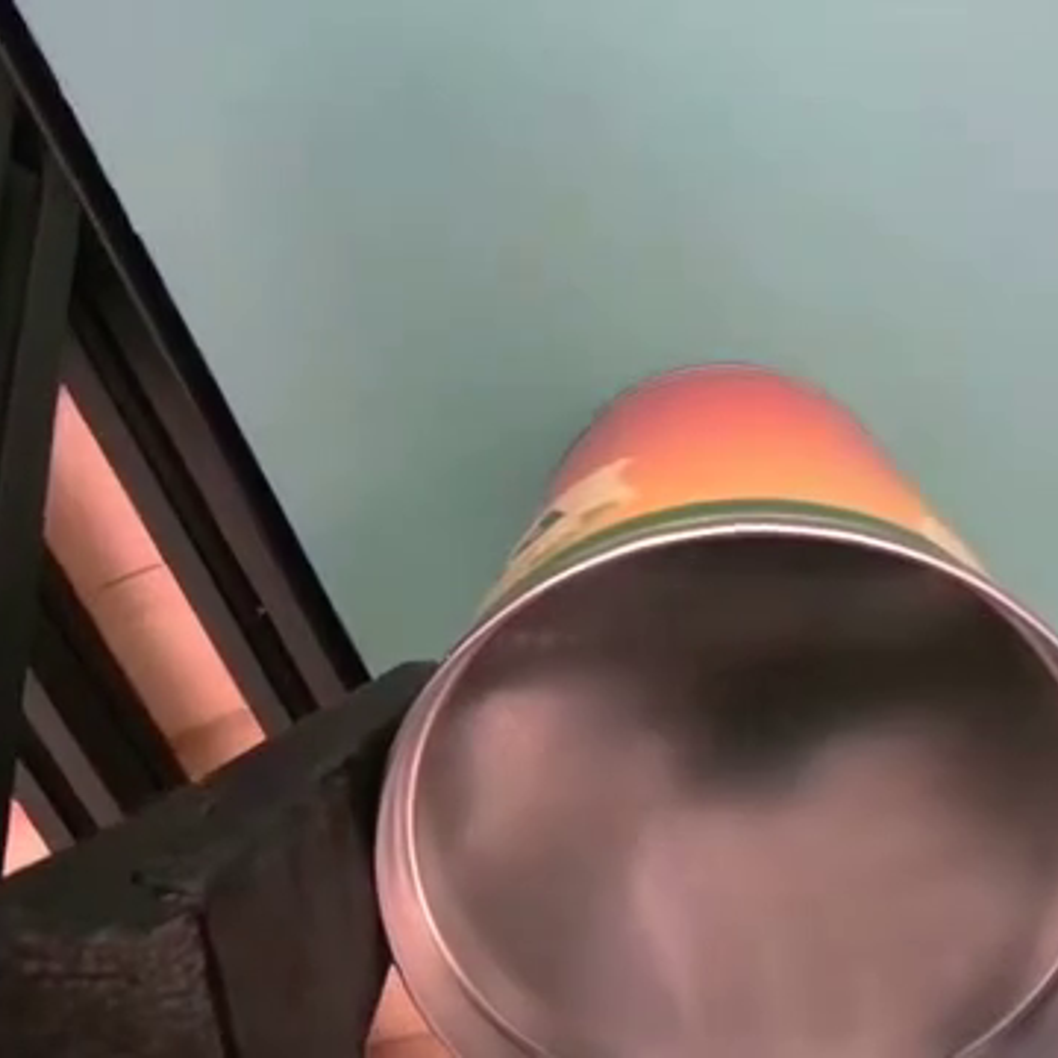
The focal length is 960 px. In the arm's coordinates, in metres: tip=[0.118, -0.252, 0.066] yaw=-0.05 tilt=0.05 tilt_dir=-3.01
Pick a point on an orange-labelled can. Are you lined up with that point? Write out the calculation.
Orange-labelled can: pixel (759, 768)
Going straight down, the gripper lands at: (734, 704)
Gap right in the image ≈ 0.002 m
Gap up in the image ≈ 0.003 m
Image right, in the arm's axes = (cos(yaw), sin(yaw)) = (cos(-0.05), sin(-0.05)) = (0.999, -0.050)
Image up, in the arm's axes = (-sin(yaw), cos(yaw)) = (0.050, 0.999)
Move = gap right × image right + gap up × image up = 0.002 × (0.999, -0.050) + 0.003 × (0.050, 0.999) = (0.002, 0.003) m
New position = tip + move = (0.118, -0.252) + (0.002, 0.003) = (0.120, -0.249) m
Distance to move = √(0.002² + 0.003²) = 0.004 m
Lined up (within 0.02 m)? 0.004 < 0.02, so yes
